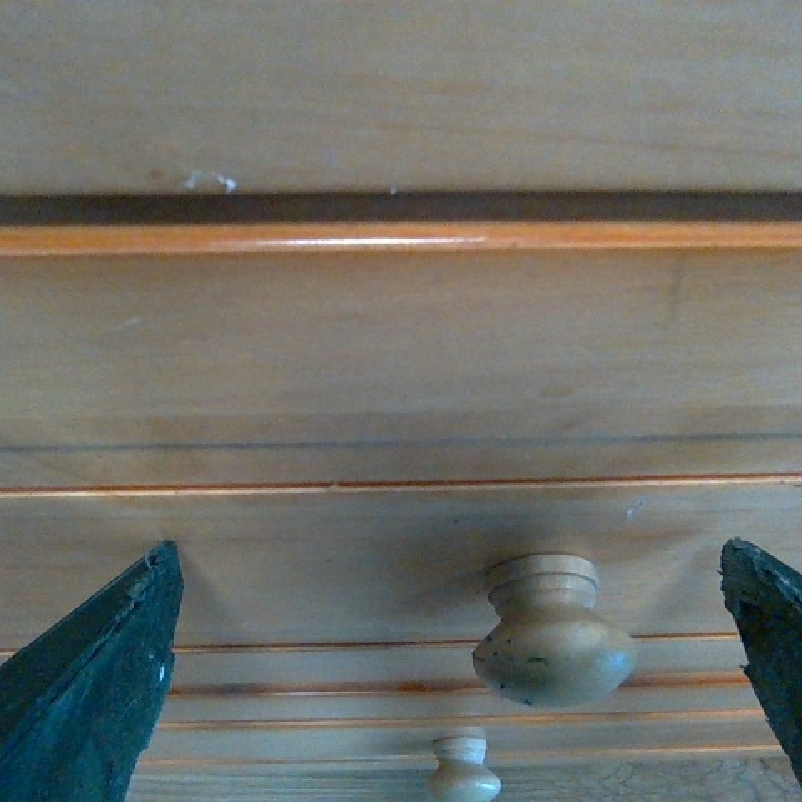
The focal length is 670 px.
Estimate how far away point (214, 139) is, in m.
0.053
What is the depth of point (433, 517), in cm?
9.4
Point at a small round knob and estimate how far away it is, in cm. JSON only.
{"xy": [550, 655], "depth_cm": 9.5}
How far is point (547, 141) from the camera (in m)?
0.054
